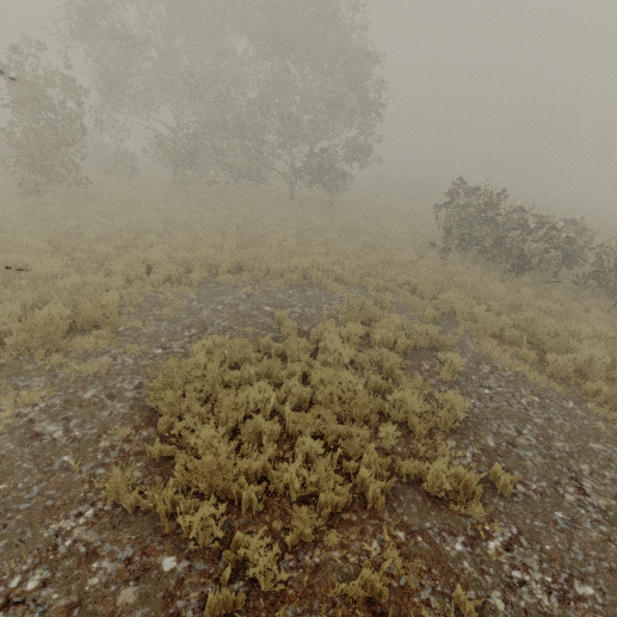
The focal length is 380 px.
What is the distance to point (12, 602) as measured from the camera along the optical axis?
3.83 m

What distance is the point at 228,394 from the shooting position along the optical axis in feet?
22.3

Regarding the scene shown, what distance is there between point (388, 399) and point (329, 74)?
21211mm

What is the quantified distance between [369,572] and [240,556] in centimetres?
144

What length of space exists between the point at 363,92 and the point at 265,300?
628 inches

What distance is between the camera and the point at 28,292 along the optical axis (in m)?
8.54

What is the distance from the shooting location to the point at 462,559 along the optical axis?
183 inches

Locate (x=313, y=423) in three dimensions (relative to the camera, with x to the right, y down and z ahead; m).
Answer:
(0.09, 1.91, 6.35)

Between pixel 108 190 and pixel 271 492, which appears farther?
pixel 108 190

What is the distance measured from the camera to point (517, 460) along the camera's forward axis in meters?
6.31

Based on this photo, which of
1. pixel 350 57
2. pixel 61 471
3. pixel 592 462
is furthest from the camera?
pixel 350 57

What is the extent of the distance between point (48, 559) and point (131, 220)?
45.9ft

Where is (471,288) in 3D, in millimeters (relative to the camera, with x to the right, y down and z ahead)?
(5508, -671, 12653)

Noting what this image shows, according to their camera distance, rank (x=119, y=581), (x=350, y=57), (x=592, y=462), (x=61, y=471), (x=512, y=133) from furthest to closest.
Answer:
1. (x=512, y=133)
2. (x=350, y=57)
3. (x=592, y=462)
4. (x=61, y=471)
5. (x=119, y=581)

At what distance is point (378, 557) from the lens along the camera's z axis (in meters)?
4.54

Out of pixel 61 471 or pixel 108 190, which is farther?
pixel 108 190

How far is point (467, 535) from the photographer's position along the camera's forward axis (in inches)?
195

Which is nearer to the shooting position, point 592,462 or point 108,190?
point 592,462

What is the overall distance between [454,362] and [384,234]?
11.6m

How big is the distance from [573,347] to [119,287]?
1205cm

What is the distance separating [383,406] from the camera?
7081 millimetres

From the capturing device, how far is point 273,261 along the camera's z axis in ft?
41.5
